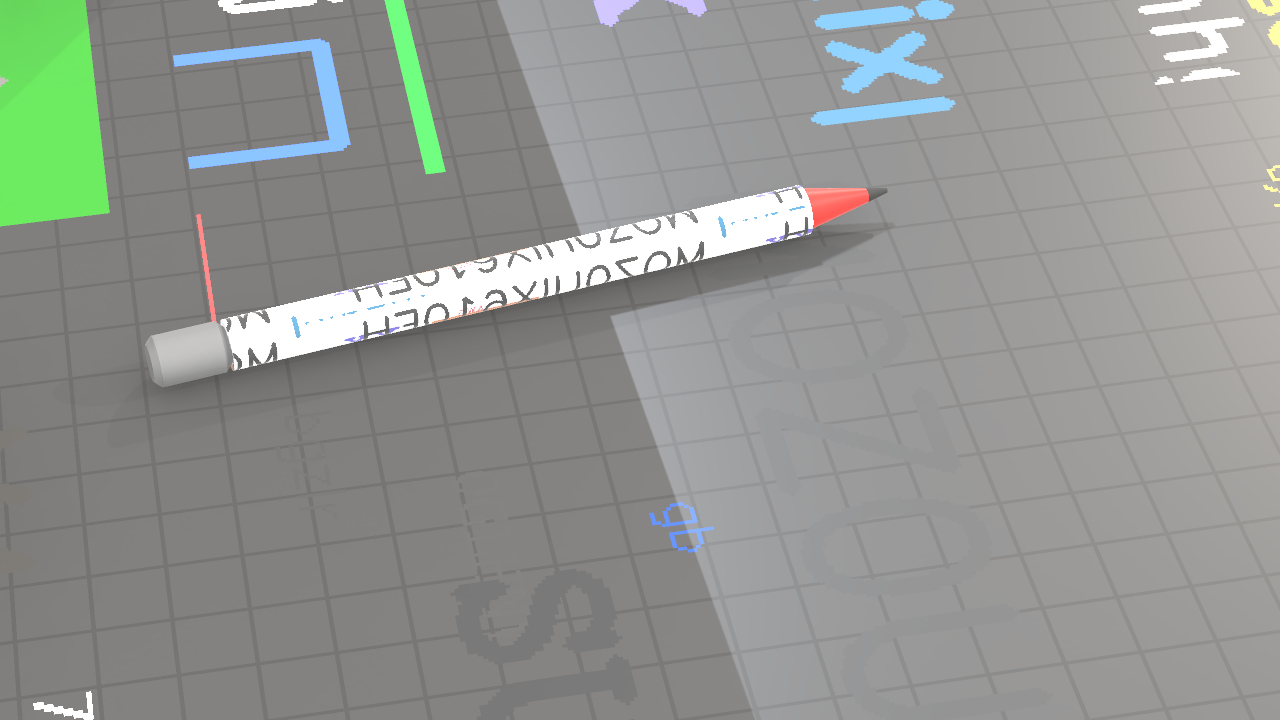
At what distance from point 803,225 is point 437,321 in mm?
55

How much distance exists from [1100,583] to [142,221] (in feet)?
0.501

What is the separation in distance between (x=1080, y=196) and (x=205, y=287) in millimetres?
129

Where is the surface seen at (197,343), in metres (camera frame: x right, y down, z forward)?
(-0.061, -0.002, 0.441)

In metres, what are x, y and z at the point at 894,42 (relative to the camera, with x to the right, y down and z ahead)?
(0.040, -0.050, 0.505)

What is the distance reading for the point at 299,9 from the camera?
51.3 centimetres

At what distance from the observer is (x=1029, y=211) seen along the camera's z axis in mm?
473

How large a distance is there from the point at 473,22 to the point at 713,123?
1.83 inches

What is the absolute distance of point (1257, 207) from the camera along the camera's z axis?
47.3cm

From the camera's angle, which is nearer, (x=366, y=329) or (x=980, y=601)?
(x=980, y=601)

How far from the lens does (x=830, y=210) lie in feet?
1.529

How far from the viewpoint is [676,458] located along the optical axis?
43.2cm

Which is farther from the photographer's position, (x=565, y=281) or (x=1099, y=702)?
(x=565, y=281)

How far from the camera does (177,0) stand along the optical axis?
515 millimetres

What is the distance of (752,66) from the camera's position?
0.501 meters

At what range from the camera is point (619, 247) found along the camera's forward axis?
45.6cm

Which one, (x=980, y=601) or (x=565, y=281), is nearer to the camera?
(x=980, y=601)

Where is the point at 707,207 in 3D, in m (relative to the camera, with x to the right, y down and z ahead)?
(0.010, -0.022, 0.462)

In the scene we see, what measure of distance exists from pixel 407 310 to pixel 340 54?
0.071 m

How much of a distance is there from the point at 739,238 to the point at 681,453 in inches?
1.66

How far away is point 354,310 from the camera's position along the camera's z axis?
1.464ft
